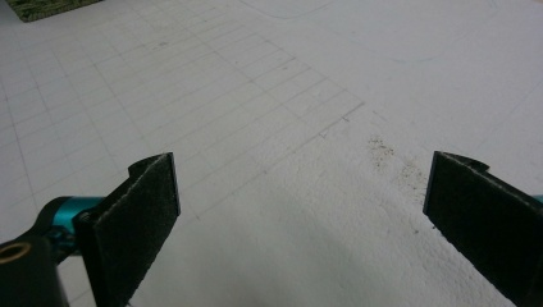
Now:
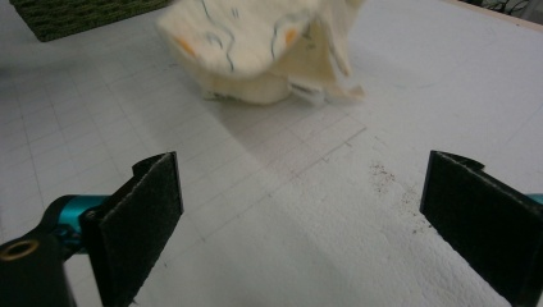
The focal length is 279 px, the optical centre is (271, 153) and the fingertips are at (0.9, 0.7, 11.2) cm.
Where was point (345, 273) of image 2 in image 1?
[343, 247]
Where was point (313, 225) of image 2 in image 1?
[310, 201]
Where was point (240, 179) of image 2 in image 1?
[234, 156]
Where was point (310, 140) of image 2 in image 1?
[306, 115]
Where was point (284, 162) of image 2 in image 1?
[280, 138]
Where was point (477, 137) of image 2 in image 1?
[478, 109]
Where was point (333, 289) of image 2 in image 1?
[332, 264]
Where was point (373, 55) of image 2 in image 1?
[371, 30]
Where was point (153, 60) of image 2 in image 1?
[142, 39]
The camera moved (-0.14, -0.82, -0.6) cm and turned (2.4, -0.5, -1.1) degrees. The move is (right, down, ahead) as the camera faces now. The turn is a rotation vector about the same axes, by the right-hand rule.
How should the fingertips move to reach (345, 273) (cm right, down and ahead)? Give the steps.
In image 1: (343, 247)
Lens distortion: small
Corrected for the turn = (343, 247) rotated by (-2.4, 0.5, 1.1) degrees = (345, 262)
Parallax in y = 262 - 273 = -11 px
Pixels from centre = 262 - 153 = 109 px
Depth = (focal length * move down - pixels from centre * move ahead) / parallax = (279 * (-0.82) - 109 * (-0.6)) / (-11) = (-228.78 - (-65.4)) / (-11) = -163.38 / (-11) = 14.9 cm
Right of the camera = (x - centre x) * depth / focal length = (345 - 271) * 14.9 / 279 = 4.0 cm
Down from the camera = (y - centre y) * depth / focal length = (273 - 153) * 14.9 / 279 = 6.4 cm
Offset = (right, down, depth) - fingertips = (4.0, 6.4, 14.9) - (0.9, 0.7, 11.2) = (3.1, 5.7, 3.7) cm
If I closed now, would that point be between the fingertips? no
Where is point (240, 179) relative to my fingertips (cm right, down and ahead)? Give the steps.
In image 1: (234, 156)
Lens distortion: small
Corrected for the turn = (234, 156) rotated by (-2.4, 0.5, 1.1) degrees = (236, 167)
Parallax in y = 167 - 179 = -12 px
Pixels from centre = 167 - 153 = 14 px
Depth = (focal length * move down - pixels from centre * move ahead) / parallax = (279 * (-0.82) - 14 * (-0.6)) / (-12) = (-228.78 - (-8.4)) / (-12) = -220.38 / (-12) = 18.4 cm
Right of the camera = (x - centre x) * depth / focal length = (240 - 271) * 18.4 / 279 = -2.0 cm
Down from the camera = (y - centre y) * depth / focal length = (179 - 153) * 18.4 / 279 = 1.7 cm
Offset = (right, down, depth) - fingertips = (-2.0, 1.7, 18.4) - (0.9, 0.7, 11.2) = (-2.9, 1.0, 7.2) cm
If I closed now, would that point be between the fingertips? no
